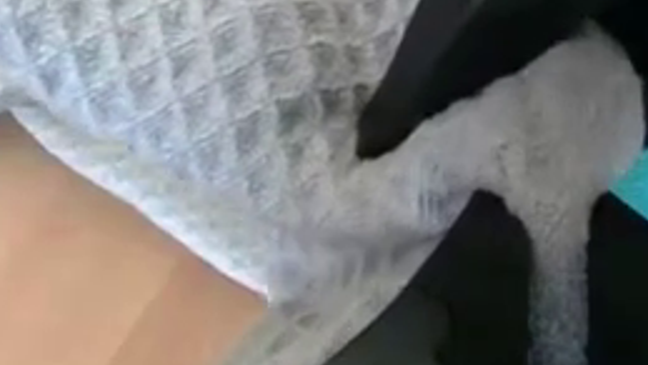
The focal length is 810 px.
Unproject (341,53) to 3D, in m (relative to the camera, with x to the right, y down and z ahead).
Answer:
(0.003, -0.022, 0.138)

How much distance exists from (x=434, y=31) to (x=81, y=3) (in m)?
0.066

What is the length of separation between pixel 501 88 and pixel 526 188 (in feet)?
0.064

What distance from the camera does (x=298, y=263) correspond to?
14.4cm

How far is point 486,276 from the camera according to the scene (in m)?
0.079

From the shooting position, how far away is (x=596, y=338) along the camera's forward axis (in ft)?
0.231

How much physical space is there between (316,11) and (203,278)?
182 millimetres

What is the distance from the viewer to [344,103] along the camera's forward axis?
0.456ft

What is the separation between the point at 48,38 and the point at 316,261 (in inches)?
2.40

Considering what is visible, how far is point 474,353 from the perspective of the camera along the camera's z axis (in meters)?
0.065

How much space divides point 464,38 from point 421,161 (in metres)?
0.019

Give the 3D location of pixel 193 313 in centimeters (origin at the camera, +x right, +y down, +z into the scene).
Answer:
(-4.4, 4.5, 30.3)

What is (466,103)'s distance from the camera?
4.60 inches

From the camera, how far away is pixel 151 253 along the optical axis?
30.1cm

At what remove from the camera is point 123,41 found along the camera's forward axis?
146mm

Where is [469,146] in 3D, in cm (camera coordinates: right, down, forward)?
(2.0, -0.5, 11.0)

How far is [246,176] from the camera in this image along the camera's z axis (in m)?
0.144
